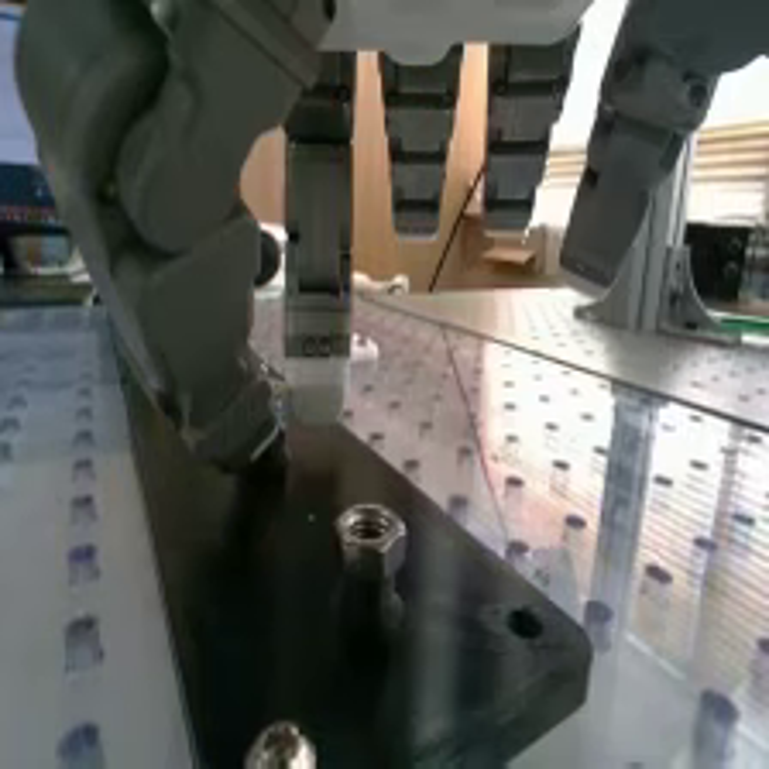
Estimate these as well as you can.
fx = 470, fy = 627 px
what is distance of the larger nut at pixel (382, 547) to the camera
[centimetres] 8.4 centimetres.
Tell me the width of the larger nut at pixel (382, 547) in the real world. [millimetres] 11 millimetres.
